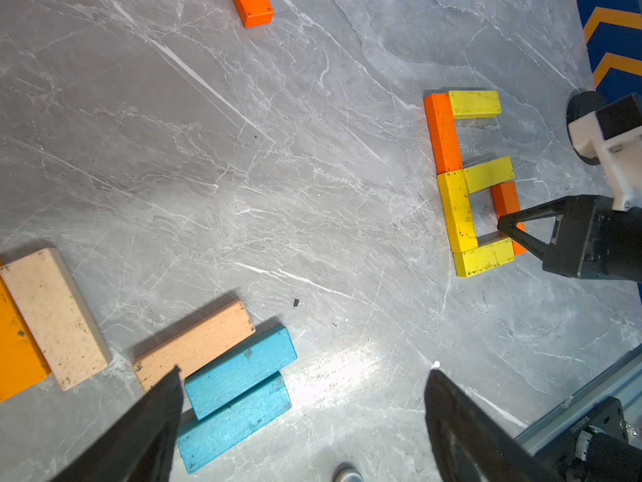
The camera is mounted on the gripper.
Distance the end effector must still advance to draw level with the yellow block @ 471,103? A rough figure will do.
Answer:
0.32 m
Distance the end effector must still advance to draw level with the orange block @ 438,101? A rough figure will do.
Answer:
0.30 m
Distance the end effector must still advance to draw level with the yellow plank @ 454,195? A rough figure will do.
Answer:
0.25 m
